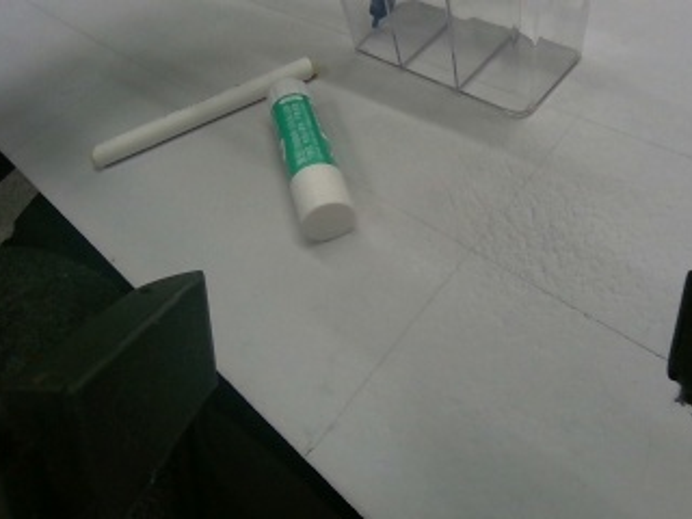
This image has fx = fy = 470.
[request] If someone behind the camera can't find the white stick located at [148, 135], should I say check to the left or right of the glue stick located at [318, 193]?
[reply] Left.
[request] Going sideways from the right border of the picture to the glue stick located at [318, 193], would the path cross the white stick located at [148, 135]'s horizontal position?
[reply] No.
